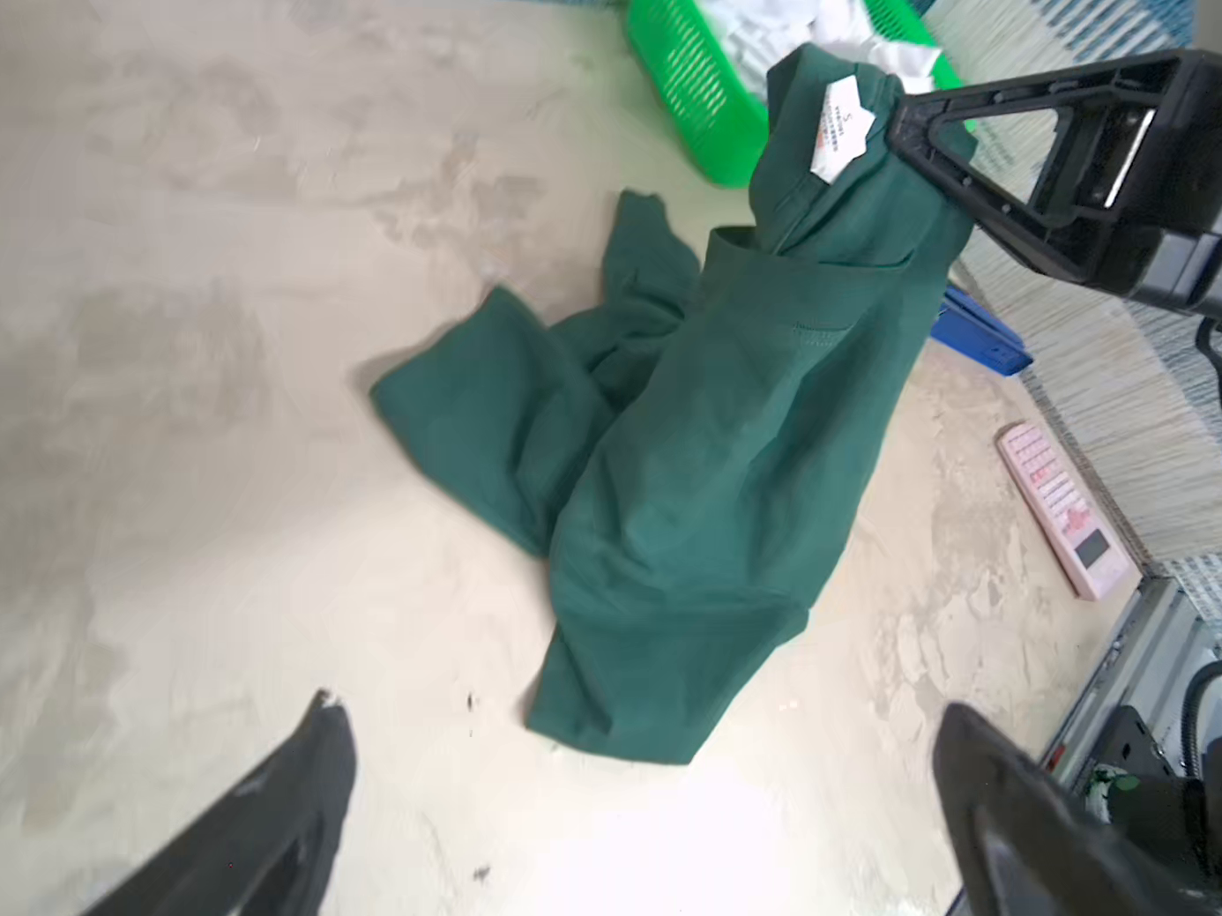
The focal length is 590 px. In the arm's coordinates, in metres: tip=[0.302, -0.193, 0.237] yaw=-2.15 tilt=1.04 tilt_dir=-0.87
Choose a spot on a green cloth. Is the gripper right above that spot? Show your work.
Green cloth: at (662, 436)
Where the gripper would land: (423, 741)
Gap right in the image: about 0.071 m
Gap up in the image: about 0.114 m
Image right, in the arm's axes = (cos(yaw), sin(yaw)) = (cos(-2.15), sin(-2.15)) = (-0.547, -0.837)
Image up, in the arm's axes = (-sin(yaw), cos(yaw)) = (0.837, -0.547)
Move = gap right * image right + gap up * image up = 0.071 * (-0.547, -0.837) + 0.114 * (0.837, -0.547) = (0.057, -0.122) m
Goal = tip + move = (0.302, -0.193) + (0.057, -0.122) = (0.359, -0.315) m
Distance to move = sqrt(0.057^2 + (-0.122)^2) = 0.135 m
Lined up (within 0.02 m)? 0.135 >= 0.02, so no
